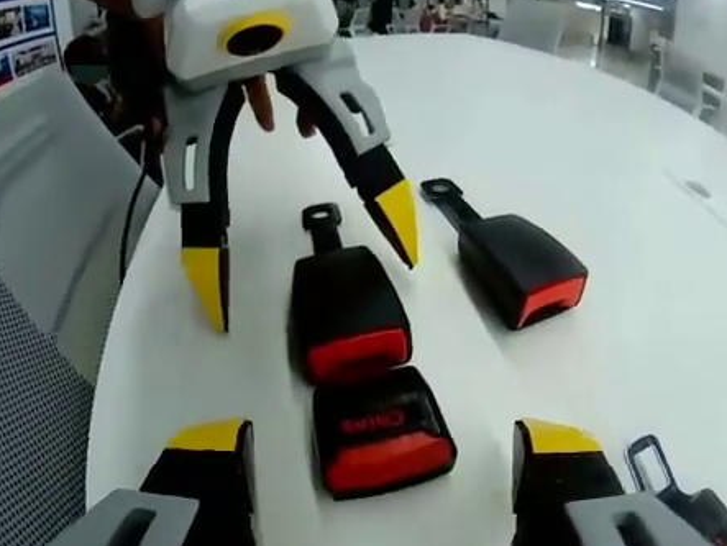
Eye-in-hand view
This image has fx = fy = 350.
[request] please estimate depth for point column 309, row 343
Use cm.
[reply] Close to 13.6 centimeters.
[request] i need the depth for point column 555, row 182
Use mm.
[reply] About 278 millimeters.
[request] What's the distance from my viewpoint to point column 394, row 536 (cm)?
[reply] 10.1 centimeters from the camera.
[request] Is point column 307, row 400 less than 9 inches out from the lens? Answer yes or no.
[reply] yes
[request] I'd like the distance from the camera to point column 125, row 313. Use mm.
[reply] The camera is 198 millimeters from point column 125, row 313.
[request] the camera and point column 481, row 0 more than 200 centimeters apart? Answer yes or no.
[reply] yes
